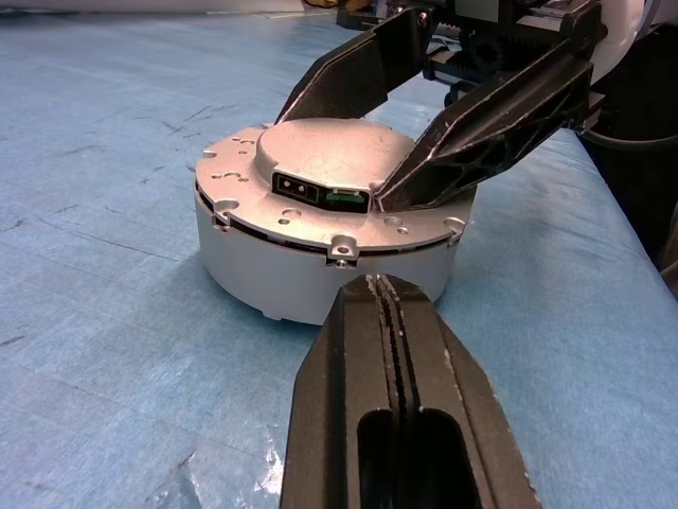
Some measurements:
If you measured from the camera, would pixel (495, 402) or the motor housing near (319, 270) be closer?
Pixel (495, 402).
Tell me the distance from the viewpoint to pixel (303, 238). (in millimetres) No need to be exact.
About 107 millimetres.
For this image, determine the depth of pixel (449, 395). (in millimetres) No need to be exact.
About 61 millimetres.
From where this photo was taken, how far away is pixel (288, 292), in millimetres? No need to be exact.
About 116 millimetres.
Please tell me the depth of pixel (343, 56) as seen from the camera. (in millimetres) No need to be exact.
About 147 millimetres.
Guess how far pixel (336, 80) is from the lens. (in millimetres) No need to be exact.
About 149 millimetres.
From this vantage point, how far off is pixel (47, 242), in millimetres? No need to be exact.
About 141 millimetres.
